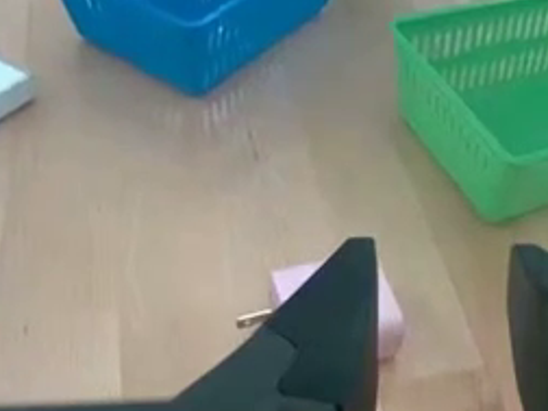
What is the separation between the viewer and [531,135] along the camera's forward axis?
14.78 inches

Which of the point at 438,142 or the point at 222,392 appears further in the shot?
the point at 438,142

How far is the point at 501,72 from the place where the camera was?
0.395 meters

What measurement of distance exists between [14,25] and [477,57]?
266 mm

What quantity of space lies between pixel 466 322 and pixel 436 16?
160 mm

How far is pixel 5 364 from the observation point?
282 millimetres

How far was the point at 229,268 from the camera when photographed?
31.3 cm

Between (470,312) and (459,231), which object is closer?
(470,312)

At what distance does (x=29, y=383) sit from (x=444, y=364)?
15.6cm

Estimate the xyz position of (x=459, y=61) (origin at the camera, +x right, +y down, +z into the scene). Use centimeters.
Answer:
(10.4, -8.0, 37.8)

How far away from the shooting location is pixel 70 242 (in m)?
0.321

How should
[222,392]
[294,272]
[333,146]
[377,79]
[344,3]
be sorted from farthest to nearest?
[344,3], [377,79], [333,146], [294,272], [222,392]

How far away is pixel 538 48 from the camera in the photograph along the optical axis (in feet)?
1.300

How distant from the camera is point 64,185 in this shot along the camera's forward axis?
0.344 m

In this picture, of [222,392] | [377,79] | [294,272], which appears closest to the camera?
[222,392]

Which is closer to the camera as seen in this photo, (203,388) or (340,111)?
(203,388)

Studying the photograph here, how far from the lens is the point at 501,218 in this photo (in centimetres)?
32.7

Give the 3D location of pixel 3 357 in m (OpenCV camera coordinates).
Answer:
(-0.098, 0.056, 0.284)

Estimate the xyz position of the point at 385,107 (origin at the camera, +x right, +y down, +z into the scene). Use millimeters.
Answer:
(64, -55, 390)

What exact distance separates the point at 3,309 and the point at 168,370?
7.1cm

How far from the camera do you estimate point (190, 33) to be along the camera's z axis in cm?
34.9

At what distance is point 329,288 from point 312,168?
0.891ft

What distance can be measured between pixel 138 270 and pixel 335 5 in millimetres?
237
